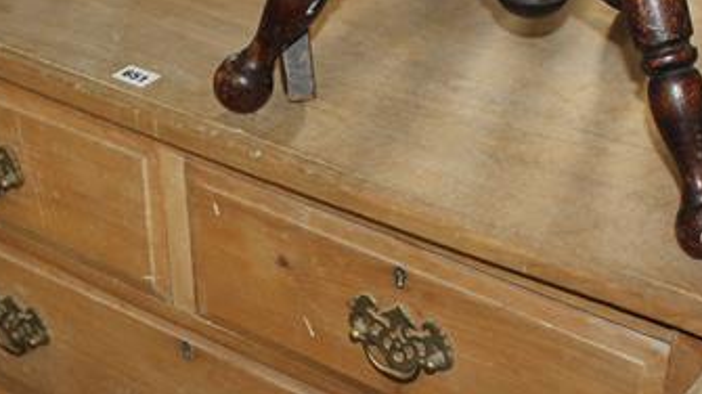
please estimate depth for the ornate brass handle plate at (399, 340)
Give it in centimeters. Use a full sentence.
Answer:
The depth of the ornate brass handle plate at (399, 340) is 221.0 centimeters.
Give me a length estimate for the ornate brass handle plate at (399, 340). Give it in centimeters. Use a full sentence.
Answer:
The span of the ornate brass handle plate at (399, 340) along its longest direction is 9.9 centimeters.
